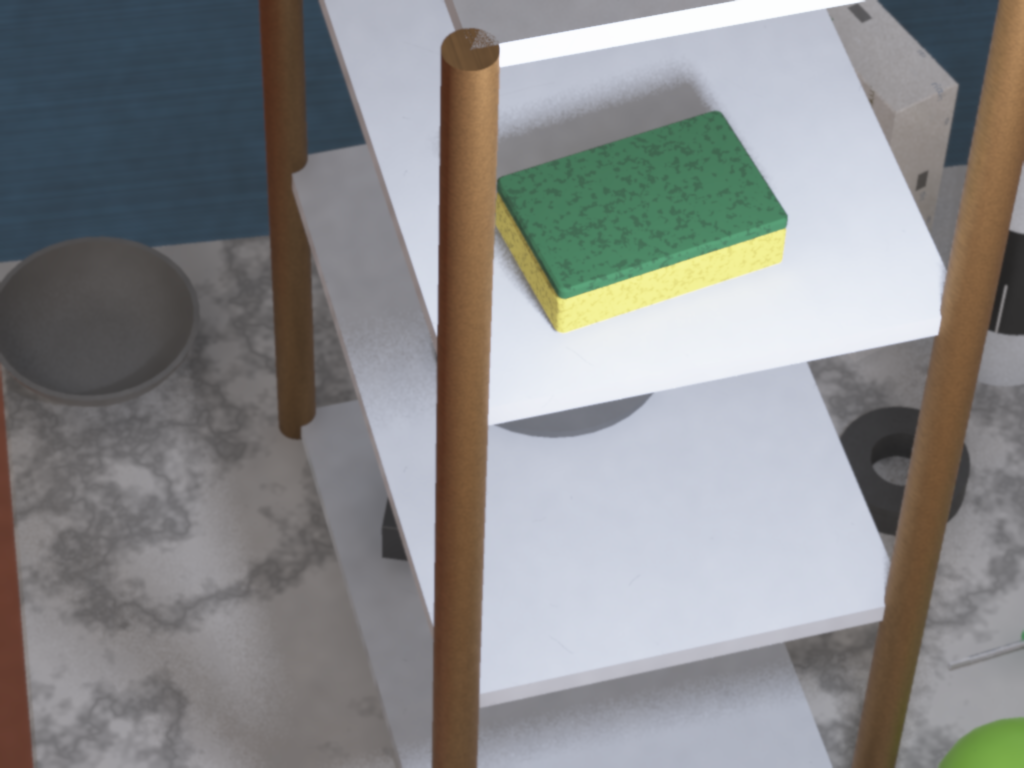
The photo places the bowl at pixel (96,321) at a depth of 5.6ft.
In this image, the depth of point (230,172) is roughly 7.0ft.
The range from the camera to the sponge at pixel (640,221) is 4.0ft.
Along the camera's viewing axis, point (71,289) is 5.6ft out.
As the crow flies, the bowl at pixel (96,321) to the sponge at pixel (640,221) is 1.8ft.
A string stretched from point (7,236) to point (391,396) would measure 2.4ft.
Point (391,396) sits 4.7ft from the camera.
